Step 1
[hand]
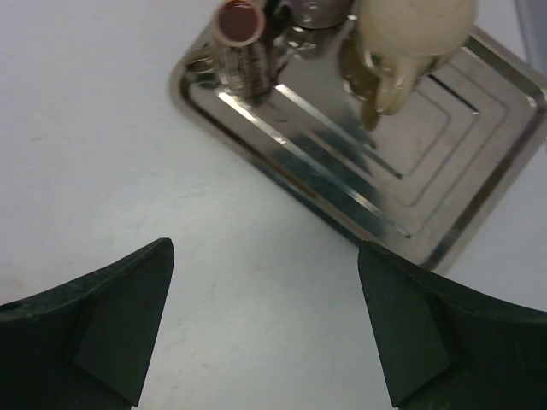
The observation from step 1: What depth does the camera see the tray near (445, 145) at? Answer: 35.2 cm
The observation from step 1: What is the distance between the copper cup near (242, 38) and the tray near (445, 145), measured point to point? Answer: 23.4 cm
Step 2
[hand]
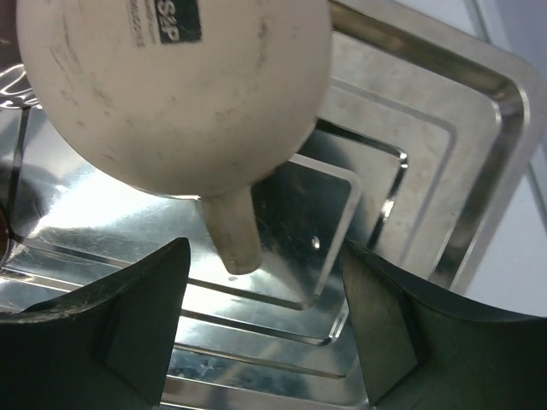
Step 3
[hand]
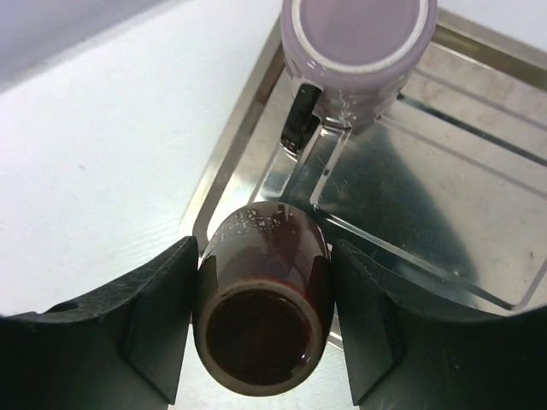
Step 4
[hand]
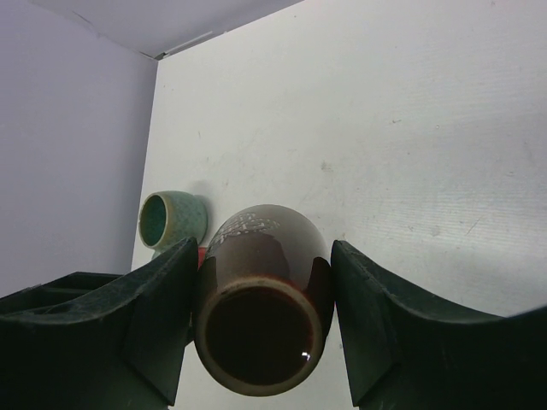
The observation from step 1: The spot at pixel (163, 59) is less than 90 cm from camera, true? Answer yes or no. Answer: yes
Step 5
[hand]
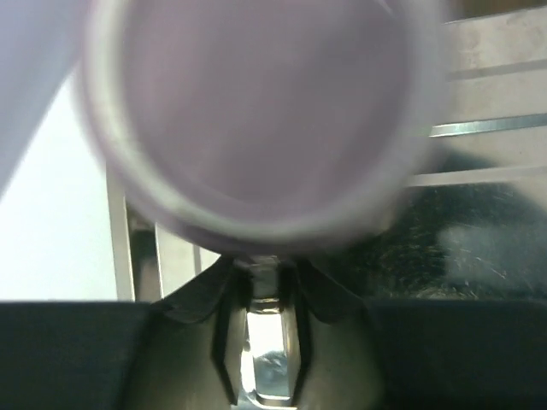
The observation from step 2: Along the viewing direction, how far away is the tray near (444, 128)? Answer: 18.7 cm
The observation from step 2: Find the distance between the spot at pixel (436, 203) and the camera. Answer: 19.9 cm
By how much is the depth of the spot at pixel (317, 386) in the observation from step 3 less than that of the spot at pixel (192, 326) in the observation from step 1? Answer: 7.7 cm
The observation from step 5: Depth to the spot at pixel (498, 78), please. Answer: 14.2 cm
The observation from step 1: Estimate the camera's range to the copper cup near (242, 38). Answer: 26.7 cm
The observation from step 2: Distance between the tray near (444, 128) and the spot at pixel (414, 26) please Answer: 5.7 cm
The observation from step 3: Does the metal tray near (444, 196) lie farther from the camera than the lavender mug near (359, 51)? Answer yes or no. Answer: yes
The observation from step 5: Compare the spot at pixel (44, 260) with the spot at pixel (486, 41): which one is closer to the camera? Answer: the spot at pixel (486, 41)
